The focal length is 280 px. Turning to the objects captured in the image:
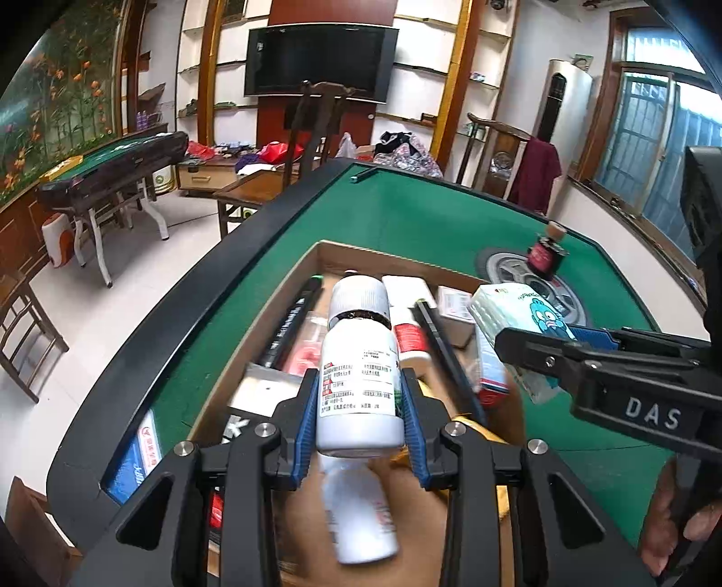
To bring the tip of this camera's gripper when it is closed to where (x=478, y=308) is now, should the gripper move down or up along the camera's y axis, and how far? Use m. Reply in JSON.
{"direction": "up", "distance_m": 0.033}

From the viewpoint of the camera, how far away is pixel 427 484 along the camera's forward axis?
0.065 m

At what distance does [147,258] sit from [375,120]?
1.970 m

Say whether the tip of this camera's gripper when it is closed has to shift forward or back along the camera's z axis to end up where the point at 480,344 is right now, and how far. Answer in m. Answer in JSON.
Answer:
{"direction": "forward", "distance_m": 0.086}

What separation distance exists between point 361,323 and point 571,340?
9.4cm

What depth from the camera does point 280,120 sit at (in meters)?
1.947

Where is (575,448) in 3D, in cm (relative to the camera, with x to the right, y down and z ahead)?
(20.2, 13.5, 17.6)

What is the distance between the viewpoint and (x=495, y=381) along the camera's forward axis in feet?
0.624

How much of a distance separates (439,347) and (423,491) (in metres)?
0.111

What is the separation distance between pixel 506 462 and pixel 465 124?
7.672 feet

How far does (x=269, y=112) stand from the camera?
6.250 ft

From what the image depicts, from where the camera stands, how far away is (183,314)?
0.222 m

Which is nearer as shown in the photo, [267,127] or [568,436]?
[568,436]

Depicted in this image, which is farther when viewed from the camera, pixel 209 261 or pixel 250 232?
pixel 250 232

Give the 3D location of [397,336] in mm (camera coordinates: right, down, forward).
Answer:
(28, 24, 203)

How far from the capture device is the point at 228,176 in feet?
6.295

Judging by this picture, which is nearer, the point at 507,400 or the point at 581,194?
the point at 507,400

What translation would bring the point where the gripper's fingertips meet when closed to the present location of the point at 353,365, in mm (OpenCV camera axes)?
(-2, -13, -32)

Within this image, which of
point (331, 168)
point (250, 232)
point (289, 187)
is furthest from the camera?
point (331, 168)

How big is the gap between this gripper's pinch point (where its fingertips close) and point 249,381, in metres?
0.073

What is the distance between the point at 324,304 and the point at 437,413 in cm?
19.2

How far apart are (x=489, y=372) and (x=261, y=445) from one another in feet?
0.598

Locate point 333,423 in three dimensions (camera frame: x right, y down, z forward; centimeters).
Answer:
(-0.9, 4.0, 8.7)

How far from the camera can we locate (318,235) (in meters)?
0.364

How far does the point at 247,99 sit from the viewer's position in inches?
72.06

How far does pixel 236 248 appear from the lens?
0.311m

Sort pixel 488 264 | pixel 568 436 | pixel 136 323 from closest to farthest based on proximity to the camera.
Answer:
1. pixel 568 436
2. pixel 488 264
3. pixel 136 323
